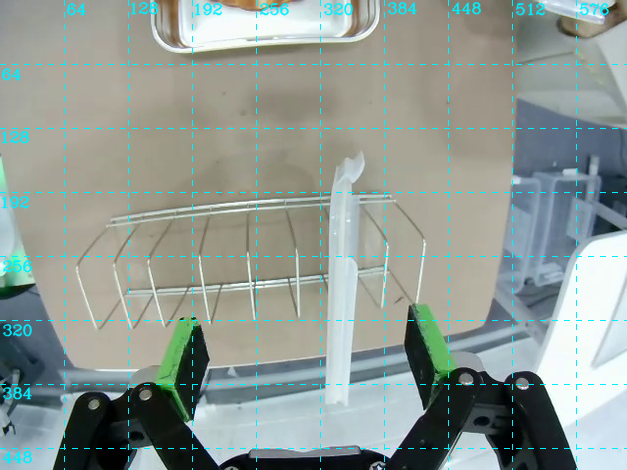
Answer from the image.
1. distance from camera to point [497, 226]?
40.7 cm
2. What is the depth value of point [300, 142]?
33.8 cm
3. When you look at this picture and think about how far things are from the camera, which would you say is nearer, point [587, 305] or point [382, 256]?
point [382, 256]
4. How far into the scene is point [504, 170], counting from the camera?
37.9 cm
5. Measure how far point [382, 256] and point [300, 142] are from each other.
15.7 cm
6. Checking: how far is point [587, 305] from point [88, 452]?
72.9 cm
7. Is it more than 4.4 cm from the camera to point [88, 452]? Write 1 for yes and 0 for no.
1
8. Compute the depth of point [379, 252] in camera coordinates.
39.7 cm
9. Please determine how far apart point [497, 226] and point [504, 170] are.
7.0 cm
